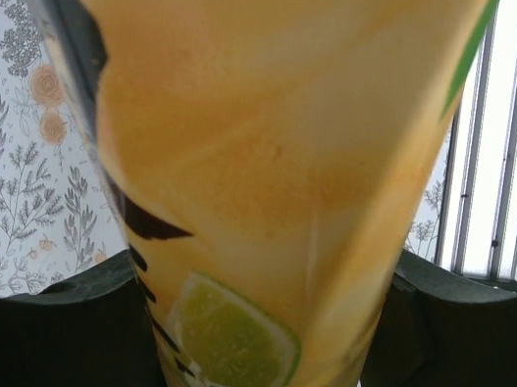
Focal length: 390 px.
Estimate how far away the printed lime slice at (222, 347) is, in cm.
8.7
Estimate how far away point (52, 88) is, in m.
0.376
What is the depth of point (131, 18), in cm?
4.9
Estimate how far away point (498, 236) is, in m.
0.327
